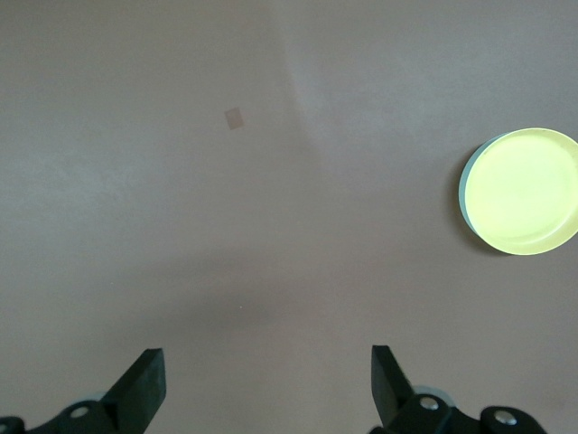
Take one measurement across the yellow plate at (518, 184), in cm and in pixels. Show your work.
Physical size ≈ 18.8 cm
Opposite edges: (518, 130), (518, 254)
Apparent size = 254 - 130 = 124 px
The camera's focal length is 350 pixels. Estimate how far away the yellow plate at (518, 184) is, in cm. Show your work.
Depth = focal length × physical size / apparent size = 350 × 18.8 / 124 = 53.1 cm
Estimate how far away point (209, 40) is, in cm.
52.7
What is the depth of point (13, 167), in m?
0.565
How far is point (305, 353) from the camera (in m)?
0.588
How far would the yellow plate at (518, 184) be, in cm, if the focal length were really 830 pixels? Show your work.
Depth = focal length × physical size / apparent size = 830 × 18.8 / 124 = 125.8 cm
